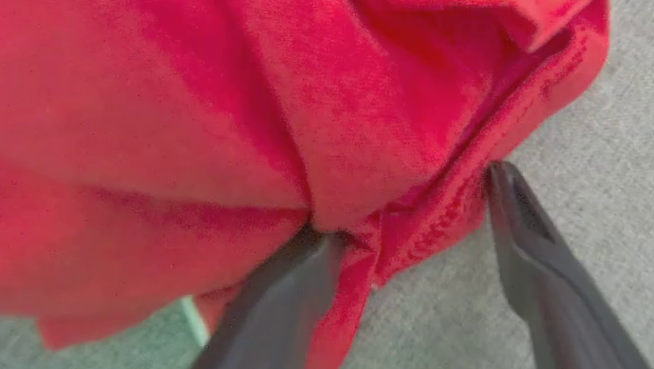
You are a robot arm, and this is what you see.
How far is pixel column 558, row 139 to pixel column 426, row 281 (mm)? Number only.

53

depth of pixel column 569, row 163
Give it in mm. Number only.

117

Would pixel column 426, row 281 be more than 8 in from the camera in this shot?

no

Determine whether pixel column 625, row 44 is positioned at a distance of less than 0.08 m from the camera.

no

